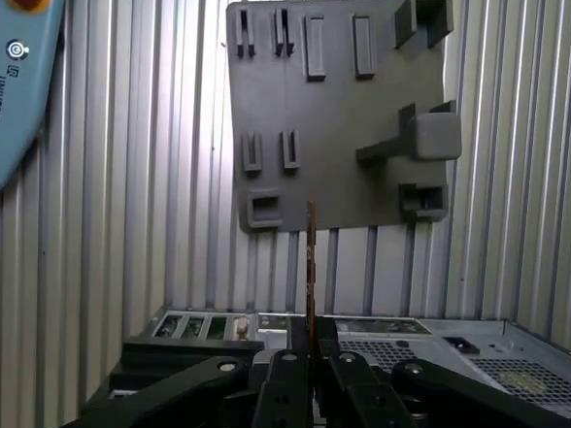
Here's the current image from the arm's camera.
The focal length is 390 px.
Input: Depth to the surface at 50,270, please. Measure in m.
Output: 0.355
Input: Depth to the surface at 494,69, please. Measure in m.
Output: 0.387
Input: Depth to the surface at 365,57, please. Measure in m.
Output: 0.359
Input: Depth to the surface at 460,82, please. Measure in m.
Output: 0.385
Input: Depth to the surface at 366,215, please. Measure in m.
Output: 0.377
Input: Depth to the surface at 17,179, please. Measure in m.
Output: 0.348
